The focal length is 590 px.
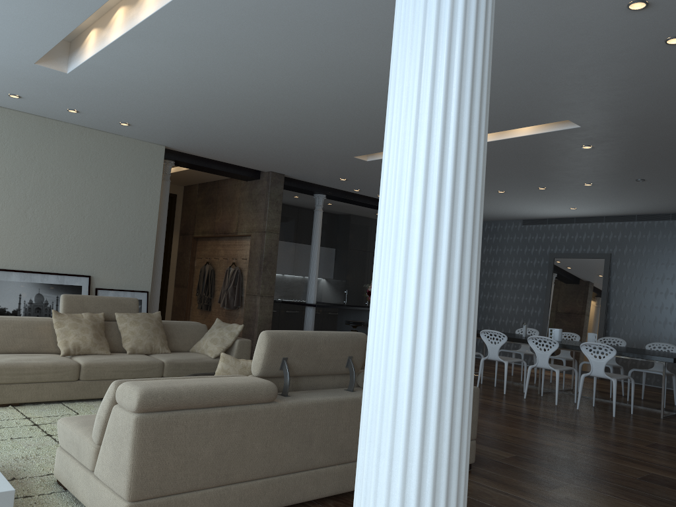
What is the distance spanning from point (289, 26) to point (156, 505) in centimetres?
311

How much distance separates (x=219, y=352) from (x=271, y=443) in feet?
10.9

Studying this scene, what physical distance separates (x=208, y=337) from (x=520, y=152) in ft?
13.7

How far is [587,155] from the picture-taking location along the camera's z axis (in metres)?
6.81

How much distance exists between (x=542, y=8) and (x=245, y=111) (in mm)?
3433

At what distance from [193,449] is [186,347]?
3895 mm

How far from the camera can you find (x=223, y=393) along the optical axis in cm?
281

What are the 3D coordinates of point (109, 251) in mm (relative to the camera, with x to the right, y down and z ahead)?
(-2960, -30, 7575)

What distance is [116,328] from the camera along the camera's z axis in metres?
6.04

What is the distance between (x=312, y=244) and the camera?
10.5 metres

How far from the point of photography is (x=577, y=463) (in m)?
4.58

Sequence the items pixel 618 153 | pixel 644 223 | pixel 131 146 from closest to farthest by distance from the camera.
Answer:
pixel 618 153, pixel 131 146, pixel 644 223

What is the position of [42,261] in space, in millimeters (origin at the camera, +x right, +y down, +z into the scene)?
(-3553, 91, 7041)

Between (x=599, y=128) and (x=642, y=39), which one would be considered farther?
(x=599, y=128)

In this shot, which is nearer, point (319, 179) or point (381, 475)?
point (381, 475)

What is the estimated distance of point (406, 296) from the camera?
0.88 metres

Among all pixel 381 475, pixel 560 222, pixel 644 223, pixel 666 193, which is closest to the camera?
pixel 381 475

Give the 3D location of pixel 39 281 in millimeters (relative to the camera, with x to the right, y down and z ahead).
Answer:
(-3559, 335, 6991)

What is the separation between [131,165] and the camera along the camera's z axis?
306 inches

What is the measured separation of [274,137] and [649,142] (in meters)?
4.17

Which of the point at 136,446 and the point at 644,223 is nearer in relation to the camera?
the point at 136,446

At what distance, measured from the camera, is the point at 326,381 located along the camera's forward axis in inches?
141

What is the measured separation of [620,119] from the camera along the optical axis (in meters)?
5.45
